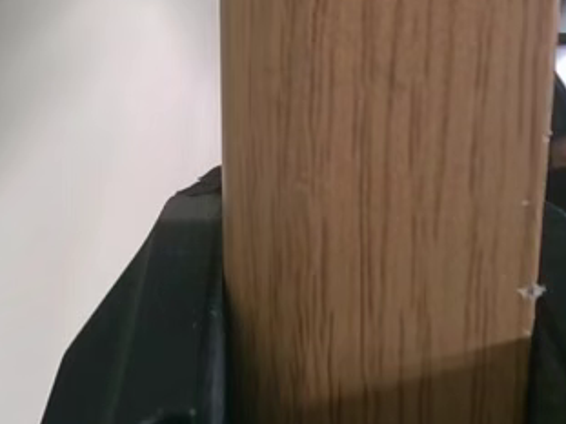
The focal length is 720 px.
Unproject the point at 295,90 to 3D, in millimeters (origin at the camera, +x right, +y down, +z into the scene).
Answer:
(1, -11, 63)

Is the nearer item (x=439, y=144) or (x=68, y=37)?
(x=439, y=144)

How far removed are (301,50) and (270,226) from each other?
0.053 ft

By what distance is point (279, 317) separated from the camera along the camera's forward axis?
2.69 inches

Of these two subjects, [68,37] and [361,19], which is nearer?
[361,19]

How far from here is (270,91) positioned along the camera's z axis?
0.064m

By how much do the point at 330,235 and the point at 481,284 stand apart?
0.046 feet

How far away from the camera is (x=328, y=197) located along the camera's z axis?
0.212 feet

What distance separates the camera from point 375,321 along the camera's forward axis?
0.068 meters

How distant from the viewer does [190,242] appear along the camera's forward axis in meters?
0.076

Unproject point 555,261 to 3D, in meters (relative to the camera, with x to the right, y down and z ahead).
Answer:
(0.027, 0.005, 0.072)

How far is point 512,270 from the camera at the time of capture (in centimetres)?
6.5

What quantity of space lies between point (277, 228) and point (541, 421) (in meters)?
0.029

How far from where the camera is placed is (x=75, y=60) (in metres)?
0.264

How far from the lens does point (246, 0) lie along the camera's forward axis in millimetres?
63

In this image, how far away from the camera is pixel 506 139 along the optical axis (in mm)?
62

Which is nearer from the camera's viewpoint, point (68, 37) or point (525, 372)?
point (525, 372)

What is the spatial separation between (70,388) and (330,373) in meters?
0.024

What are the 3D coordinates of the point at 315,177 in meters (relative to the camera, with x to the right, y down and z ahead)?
(0.003, -0.003, 0.064)
